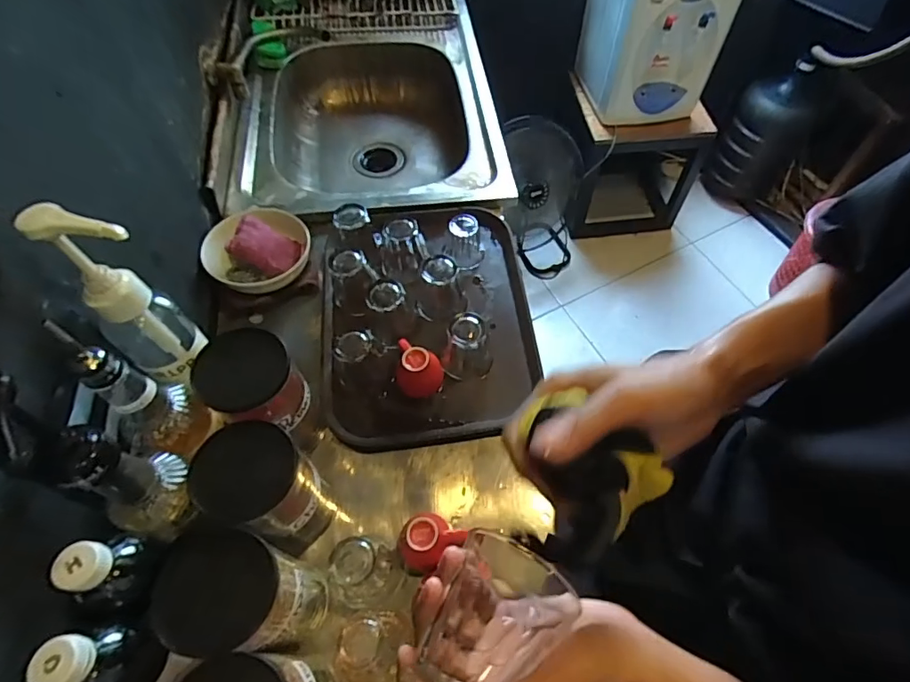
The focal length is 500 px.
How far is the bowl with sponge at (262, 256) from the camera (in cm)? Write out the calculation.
Edges: (200, 251), (310, 251)
Physical size: about 16.5 cm
Size in pixels = 310 - 200 = 110 px
Distance from the camera = focal length * physical size / size in pixels = 500 * 16.5 / 110 = 75.0 cm
